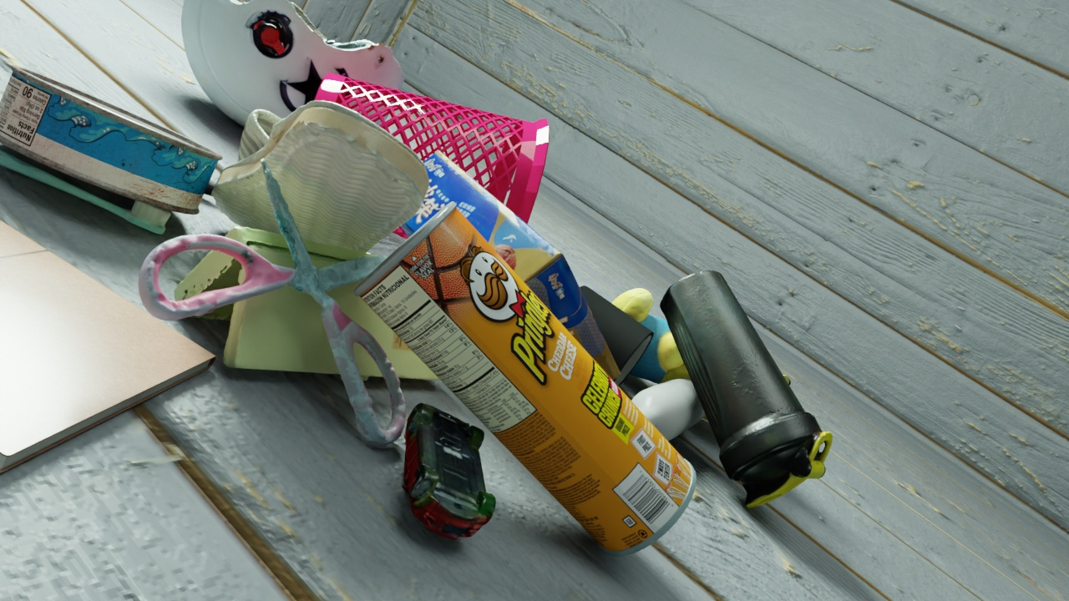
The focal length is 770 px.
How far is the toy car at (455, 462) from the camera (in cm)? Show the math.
Edge pixels: (433, 406), (455, 539)
Physical size parallel to the image plane ≈ 7.0 cm
Size in pixels = √((455 - 433)² + (539 - 406)²) = 135 px
Depth = focal length · physical size / size in pixels = 770 · 7.0 / 135 = 39.9 cm
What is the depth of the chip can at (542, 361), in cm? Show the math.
Edge pixels: (399, 245), (671, 526)
Physical size parallel to the image plane ≈ 22.7 cm
Size in pixels = √((671 - 399)² + (526 - 245)²) = 391 px
Depth = focal length · physical size / size in pixels = 770 · 22.7 / 391 = 44.7 cm
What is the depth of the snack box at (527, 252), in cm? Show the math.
Edge pixels: (422, 206), (625, 373)
Physical size parallel to the image plane ≈ 22.2 cm
Size in pixels = √((625 - 422)² + (373 - 206)²) = 263 px
Depth = focal length · physical size / size in pixels = 770 · 22.2 / 263 = 65.0 cm
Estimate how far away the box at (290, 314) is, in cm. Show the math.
Edge pixels: (175, 289), (435, 378)
Physical size parallel to the image plane ≈ 17.5 cm
Size in pixels = √((435 - 175)² + (378 - 289)²) = 275 px
Depth = focal length · physical size / size in pixels = 770 · 17.5 / 275 = 49.0 cm
